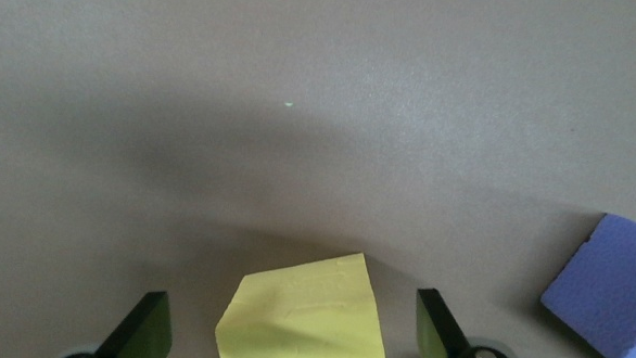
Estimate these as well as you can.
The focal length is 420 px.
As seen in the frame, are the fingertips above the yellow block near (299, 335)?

Yes.

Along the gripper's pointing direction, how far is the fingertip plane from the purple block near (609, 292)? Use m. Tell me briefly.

To be level with the purple block near (609, 292), the gripper must still advance 0.017 m.

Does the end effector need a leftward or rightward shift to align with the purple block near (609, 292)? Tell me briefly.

To bring the tool in line with the purple block near (609, 292), nudge it right.

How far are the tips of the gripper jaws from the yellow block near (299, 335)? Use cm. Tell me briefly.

The distance separating the yellow block near (299, 335) from the fingertips is 1.8 cm.

